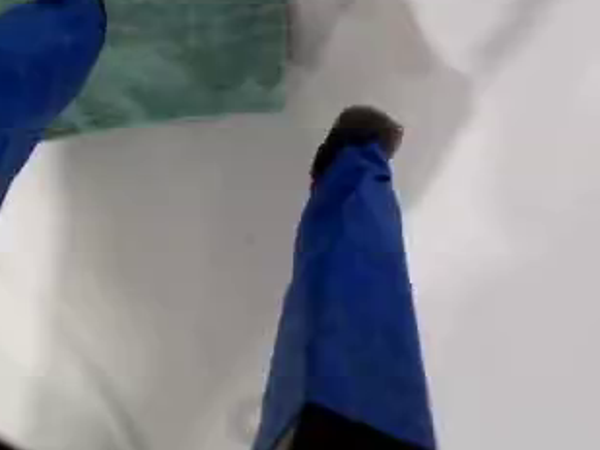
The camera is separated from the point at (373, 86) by 183 mm.
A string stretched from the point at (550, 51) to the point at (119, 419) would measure 145 mm.
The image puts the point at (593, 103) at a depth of 175 mm.
